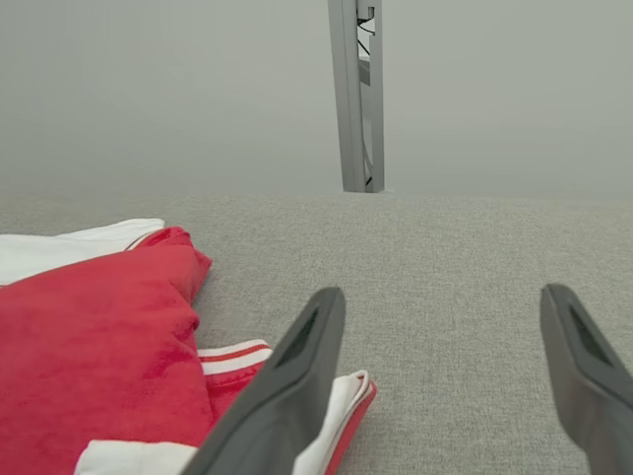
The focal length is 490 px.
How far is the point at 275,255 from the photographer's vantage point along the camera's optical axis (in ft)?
1.186

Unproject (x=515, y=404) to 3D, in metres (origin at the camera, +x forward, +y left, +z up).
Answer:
(0.226, -0.096, -0.082)

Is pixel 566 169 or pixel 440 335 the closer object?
pixel 440 335

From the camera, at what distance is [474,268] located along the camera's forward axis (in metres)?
0.324

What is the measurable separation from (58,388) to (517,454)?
7.83 inches

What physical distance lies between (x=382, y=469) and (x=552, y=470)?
0.240 feet

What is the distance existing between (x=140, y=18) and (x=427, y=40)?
38.0 cm

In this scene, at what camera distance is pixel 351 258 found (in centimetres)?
34.9

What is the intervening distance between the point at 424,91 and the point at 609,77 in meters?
0.252

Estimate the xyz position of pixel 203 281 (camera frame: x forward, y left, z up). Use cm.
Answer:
(33.8, 7.0, -2.8)

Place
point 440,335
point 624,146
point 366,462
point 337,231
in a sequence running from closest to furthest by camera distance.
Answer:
1. point 366,462
2. point 440,335
3. point 337,231
4. point 624,146

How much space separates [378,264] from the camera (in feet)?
1.113

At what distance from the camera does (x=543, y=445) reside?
0.206 metres

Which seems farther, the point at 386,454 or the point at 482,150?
the point at 482,150

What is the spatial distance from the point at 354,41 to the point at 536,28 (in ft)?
0.777

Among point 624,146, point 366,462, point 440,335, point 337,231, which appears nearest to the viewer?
point 366,462

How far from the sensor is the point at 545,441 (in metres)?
0.207

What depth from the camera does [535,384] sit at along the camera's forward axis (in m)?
0.234

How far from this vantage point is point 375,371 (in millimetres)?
254

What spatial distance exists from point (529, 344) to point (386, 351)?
0.080 m

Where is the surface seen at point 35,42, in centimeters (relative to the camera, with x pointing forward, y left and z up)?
(74.7, 37.7, 26.8)

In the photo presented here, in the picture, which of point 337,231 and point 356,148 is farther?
point 356,148

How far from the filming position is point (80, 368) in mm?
242
